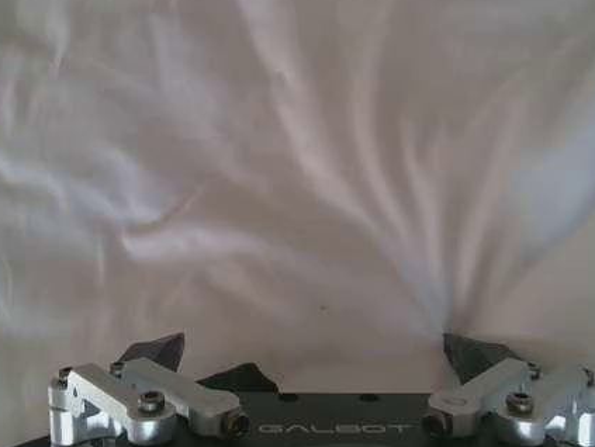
The real-world distance between the spot at pixel x=265, y=332 and the spot at pixel x=459, y=205 is approximately 9.8 cm.
The range from the camera to the spot at pixel x=265, y=332 is 24.1 cm.
From where the picture was taken, the spot at pixel x=297, y=387 is about 21.7 cm away.
The segment joining the spot at pixel x=10, y=408 and the spot at pixel x=297, y=387 has a length of 18.3 cm.
The real-world distance between the spot at pixel x=419, y=249 and the spot at pixel x=463, y=284 is approximately 2.6 cm.
Looking at the spot at pixel x=10, y=408 and the spot at pixel x=463, y=284, the camera sits closer to the spot at pixel x=463, y=284.
In this image, the depth of the spot at pixel x=78, y=301 is roughly 32.9 cm.
